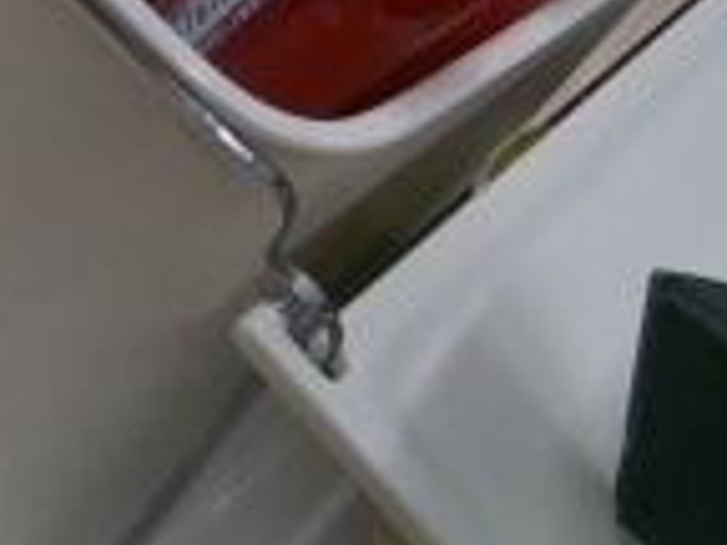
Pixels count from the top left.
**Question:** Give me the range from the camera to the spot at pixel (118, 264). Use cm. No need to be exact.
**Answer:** 11 centimetres

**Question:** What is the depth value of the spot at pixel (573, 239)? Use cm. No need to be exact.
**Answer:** 11 centimetres

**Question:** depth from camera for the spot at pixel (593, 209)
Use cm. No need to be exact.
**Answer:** 12 centimetres

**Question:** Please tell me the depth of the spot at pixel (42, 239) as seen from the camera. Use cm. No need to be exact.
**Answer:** 11 centimetres

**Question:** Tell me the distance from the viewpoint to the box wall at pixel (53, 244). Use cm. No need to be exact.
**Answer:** 11 centimetres

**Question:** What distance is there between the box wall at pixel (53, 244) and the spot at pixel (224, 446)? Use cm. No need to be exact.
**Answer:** 3 centimetres

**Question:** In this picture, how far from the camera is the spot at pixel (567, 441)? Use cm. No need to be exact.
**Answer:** 10 centimetres

